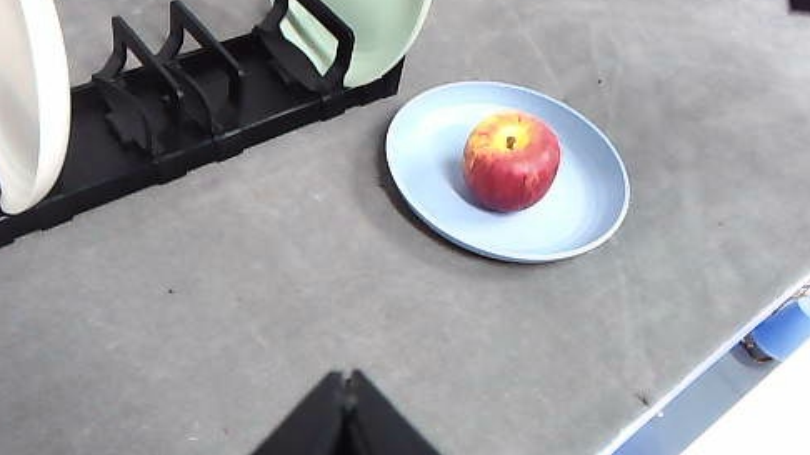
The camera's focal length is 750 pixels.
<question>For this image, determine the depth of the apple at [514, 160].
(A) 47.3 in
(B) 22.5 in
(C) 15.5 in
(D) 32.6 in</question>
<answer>B</answer>
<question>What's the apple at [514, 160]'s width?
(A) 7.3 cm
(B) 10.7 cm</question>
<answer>A</answer>
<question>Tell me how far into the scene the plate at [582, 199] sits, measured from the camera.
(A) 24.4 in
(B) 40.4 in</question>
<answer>A</answer>
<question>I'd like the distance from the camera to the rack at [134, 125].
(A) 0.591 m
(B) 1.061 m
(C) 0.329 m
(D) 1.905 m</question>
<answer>A</answer>
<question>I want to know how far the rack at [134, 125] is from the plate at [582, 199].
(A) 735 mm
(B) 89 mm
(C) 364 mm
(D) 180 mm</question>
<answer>C</answer>
